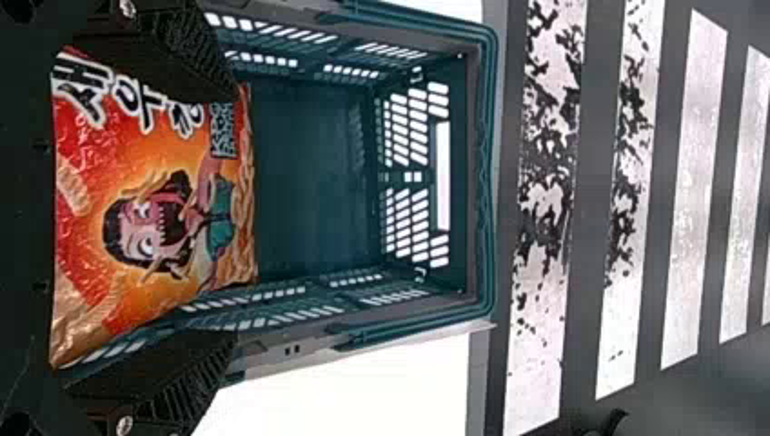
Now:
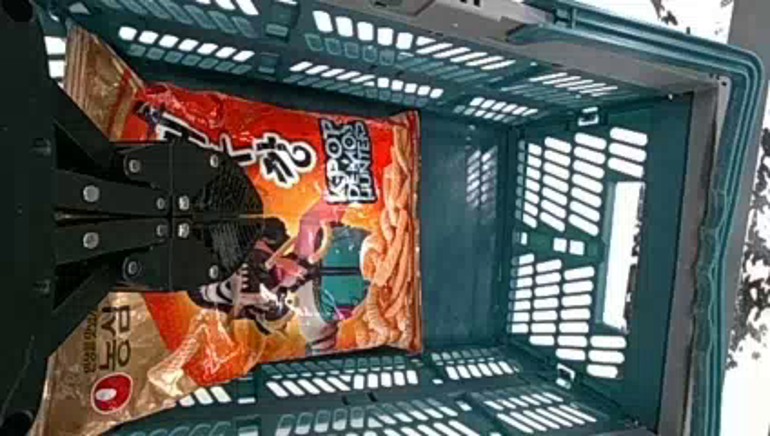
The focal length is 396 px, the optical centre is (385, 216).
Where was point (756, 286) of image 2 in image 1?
[623, 216]
